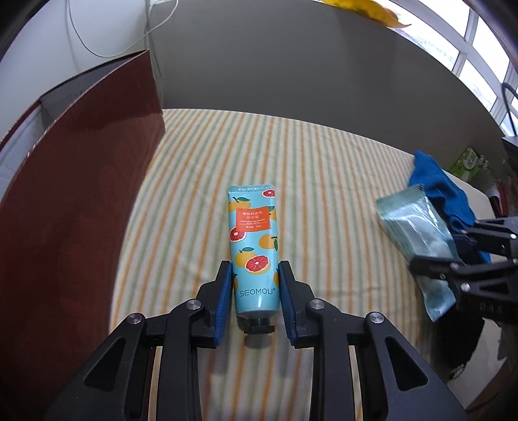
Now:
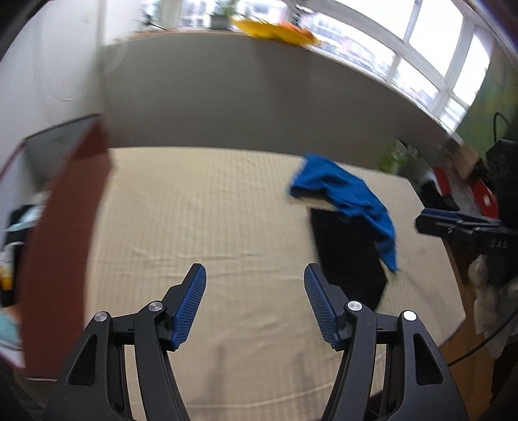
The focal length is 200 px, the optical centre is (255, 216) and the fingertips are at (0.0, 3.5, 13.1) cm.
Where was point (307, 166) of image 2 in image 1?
[417, 165]
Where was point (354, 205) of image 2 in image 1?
[465, 225]
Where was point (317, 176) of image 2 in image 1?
[435, 181]
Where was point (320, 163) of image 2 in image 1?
[432, 164]
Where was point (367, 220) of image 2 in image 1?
[473, 243]
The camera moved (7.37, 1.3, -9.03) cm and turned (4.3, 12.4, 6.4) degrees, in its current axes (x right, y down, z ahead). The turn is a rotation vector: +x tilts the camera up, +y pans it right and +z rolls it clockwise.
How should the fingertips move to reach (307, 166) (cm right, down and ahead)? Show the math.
In image 1: (417, 165)
Lens distortion: too large to triangulate
Depth by eye ~ 32.1 cm
Right of the camera ~ 8.7 cm
Down from the camera ~ -8.4 cm
Offset = (right, down, depth) - fingertips = (8.7, -8.4, 32.1) - (0.0, 3.5, 13.1) = (8.7, -11.9, 19.0) cm
Would closing now pinch that exact spot? no
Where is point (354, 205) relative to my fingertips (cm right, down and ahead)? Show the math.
In image 1: (465, 225)
Lens distortion: too large to triangulate
Depth by eye ~ 28.6 cm
Right of the camera ~ 15.4 cm
Down from the camera ~ -1.7 cm
Offset = (right, down, depth) - fingertips = (15.4, -1.7, 28.6) - (0.0, 3.5, 13.1) = (15.4, -5.2, 15.5) cm
Would closing now pinch that exact spot? no
